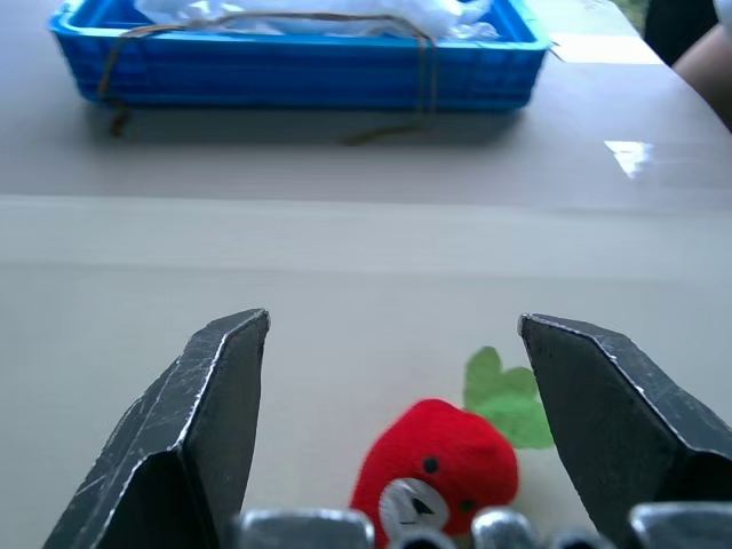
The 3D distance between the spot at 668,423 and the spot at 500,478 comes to 9 cm.
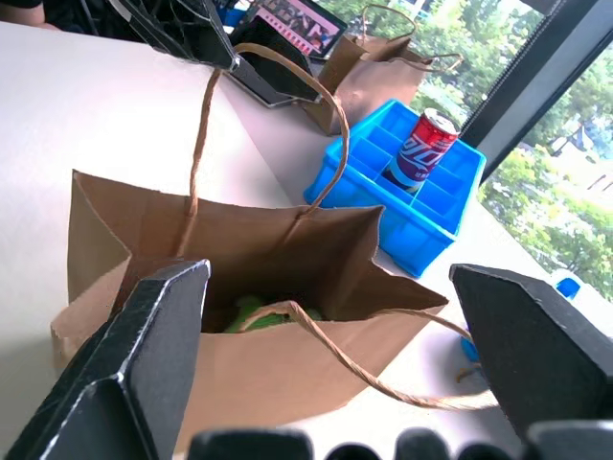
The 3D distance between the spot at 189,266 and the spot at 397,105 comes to 66 cm.
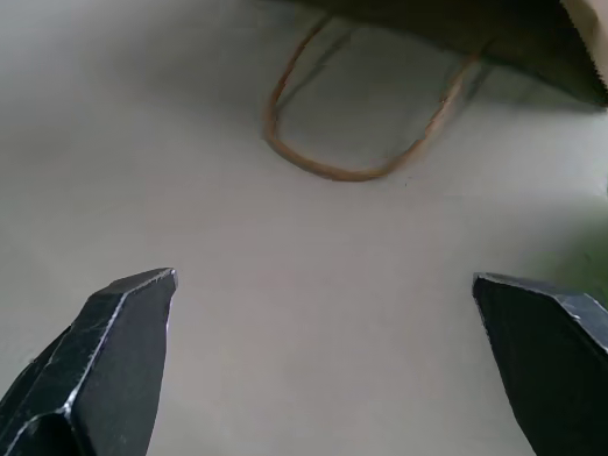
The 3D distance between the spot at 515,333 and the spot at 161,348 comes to 7 cm.
